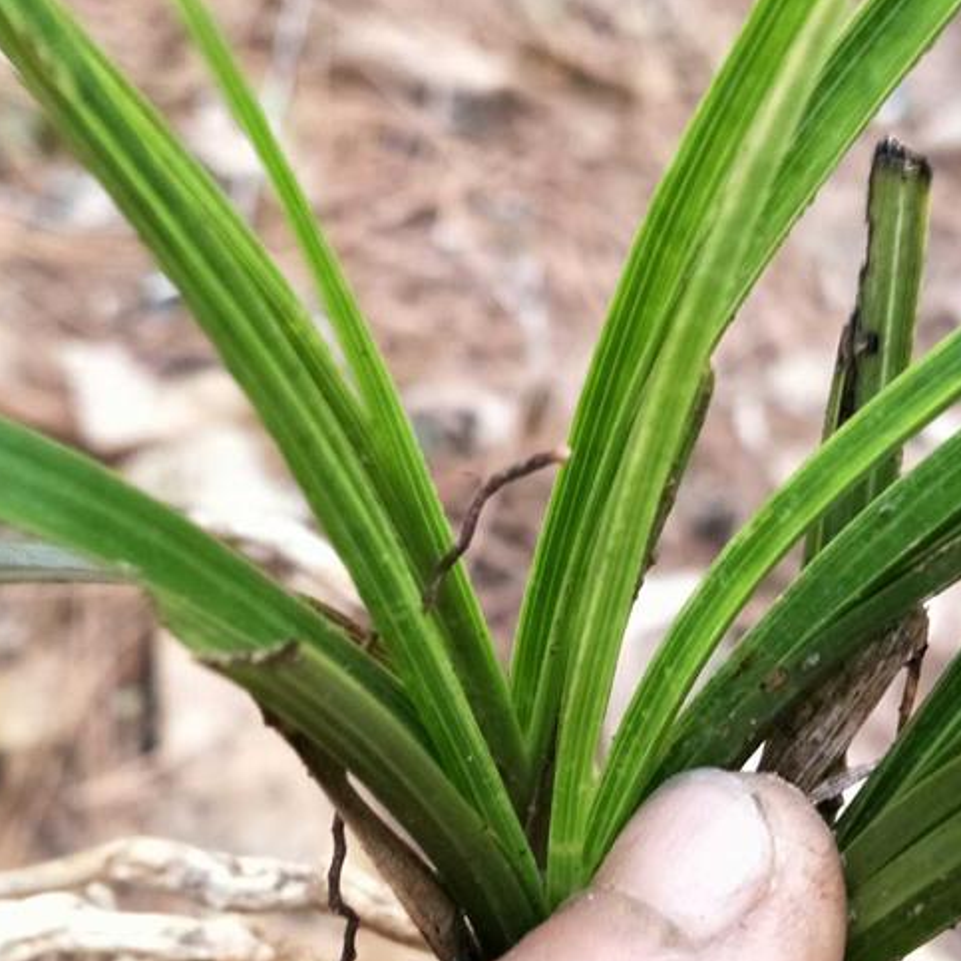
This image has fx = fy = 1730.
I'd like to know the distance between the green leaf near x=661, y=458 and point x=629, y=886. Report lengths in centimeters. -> 3.3 cm.
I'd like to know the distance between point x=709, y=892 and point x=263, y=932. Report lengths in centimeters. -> 5.2 cm.
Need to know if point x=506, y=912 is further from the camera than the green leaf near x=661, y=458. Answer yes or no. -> Yes.
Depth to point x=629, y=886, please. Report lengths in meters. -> 0.120 m.
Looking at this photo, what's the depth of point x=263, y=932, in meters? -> 0.154 m.
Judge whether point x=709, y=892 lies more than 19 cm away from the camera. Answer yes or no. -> No.
